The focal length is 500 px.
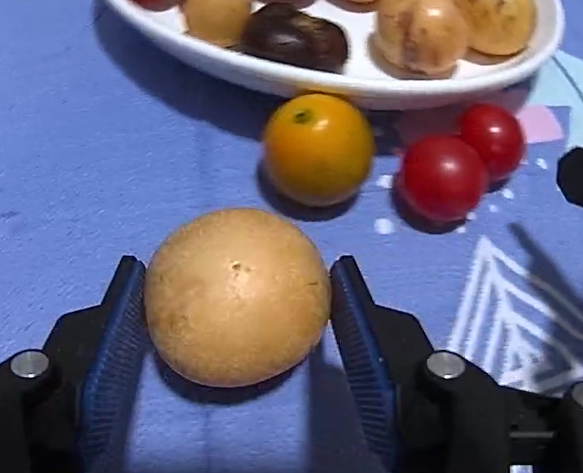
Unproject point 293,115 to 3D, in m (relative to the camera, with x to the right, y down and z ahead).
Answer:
(0.001, -0.038, 0.153)

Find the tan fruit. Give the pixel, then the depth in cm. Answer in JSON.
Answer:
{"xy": [238, 298], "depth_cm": 10.7}

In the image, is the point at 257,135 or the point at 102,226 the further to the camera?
the point at 257,135

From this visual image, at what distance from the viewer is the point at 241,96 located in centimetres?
20.4

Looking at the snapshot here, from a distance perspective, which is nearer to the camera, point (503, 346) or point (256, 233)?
point (256, 233)

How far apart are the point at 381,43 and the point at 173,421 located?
0.543 ft

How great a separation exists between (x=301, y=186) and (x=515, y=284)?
86 mm

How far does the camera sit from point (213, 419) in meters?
0.134

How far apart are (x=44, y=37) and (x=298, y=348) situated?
0.204 metres

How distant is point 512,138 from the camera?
0.174m

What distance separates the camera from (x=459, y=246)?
0.175 metres

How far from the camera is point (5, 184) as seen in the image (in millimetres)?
167

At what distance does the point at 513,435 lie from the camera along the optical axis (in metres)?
0.074

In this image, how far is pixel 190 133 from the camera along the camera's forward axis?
19.1 centimetres

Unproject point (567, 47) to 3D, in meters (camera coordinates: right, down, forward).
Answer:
(0.175, -0.107, 0.260)

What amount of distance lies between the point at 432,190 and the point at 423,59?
6.5 centimetres

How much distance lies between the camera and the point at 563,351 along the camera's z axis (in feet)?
0.508
